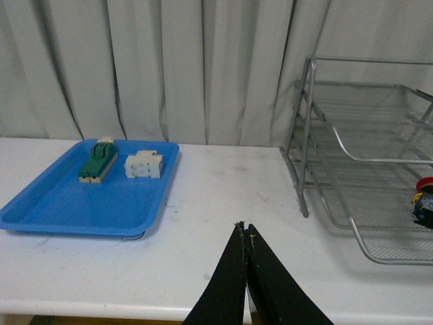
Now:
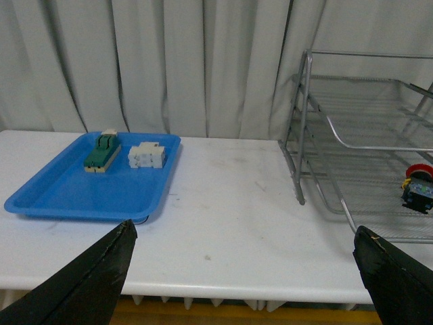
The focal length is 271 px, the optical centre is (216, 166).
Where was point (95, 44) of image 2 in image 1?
[90, 49]
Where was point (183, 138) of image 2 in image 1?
[181, 146]
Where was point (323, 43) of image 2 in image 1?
[327, 49]
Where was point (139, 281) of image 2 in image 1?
[133, 304]
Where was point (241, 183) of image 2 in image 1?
[242, 194]
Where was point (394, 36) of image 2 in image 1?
[400, 41]
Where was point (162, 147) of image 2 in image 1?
[160, 156]
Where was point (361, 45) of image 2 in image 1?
[366, 50]
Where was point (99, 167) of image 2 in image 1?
[94, 177]
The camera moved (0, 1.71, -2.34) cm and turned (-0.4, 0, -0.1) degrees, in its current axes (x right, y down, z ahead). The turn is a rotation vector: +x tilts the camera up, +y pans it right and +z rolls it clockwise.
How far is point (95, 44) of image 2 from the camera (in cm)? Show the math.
In image 1: (90, 49)
Lens distortion: small
Without the rotation = (90, 49) rotated by (0.4, 0, 0.1) degrees = (90, 47)
Shift in x = 90 - 95 = -5 px, too small to triangulate
Estimated depth ~ 62.8 cm
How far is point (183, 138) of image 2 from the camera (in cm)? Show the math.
In image 1: (181, 146)
Lens distortion: small
Without the rotation = (181, 146) rotated by (0.4, 0, 0.1) degrees = (181, 144)
Shift in y = 144 - 138 = 6 px, too small to triangulate
Estimated depth ~ 76.8 cm
